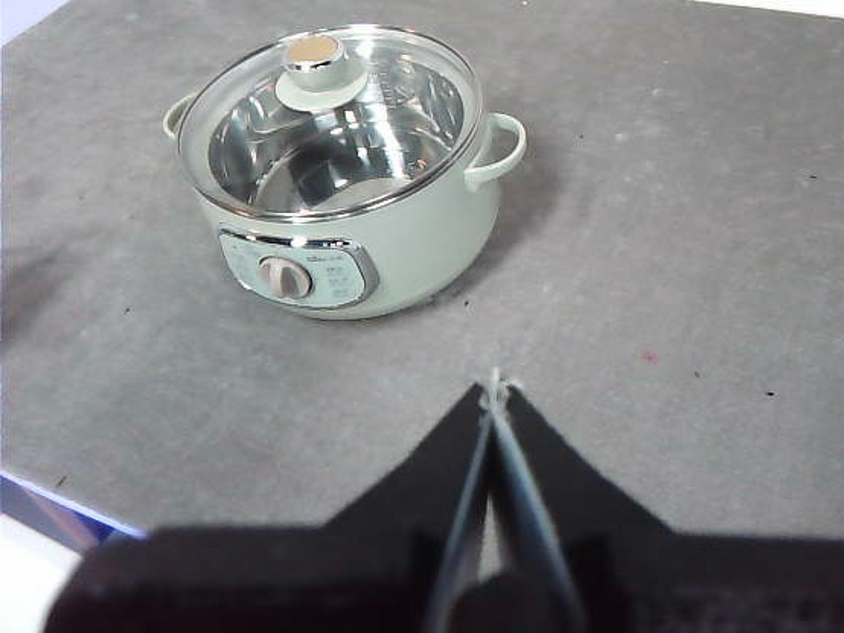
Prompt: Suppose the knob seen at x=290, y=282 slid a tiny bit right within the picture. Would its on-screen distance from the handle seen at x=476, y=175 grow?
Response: no

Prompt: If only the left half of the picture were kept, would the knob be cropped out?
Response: no

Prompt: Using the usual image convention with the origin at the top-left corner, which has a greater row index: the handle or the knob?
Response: the knob

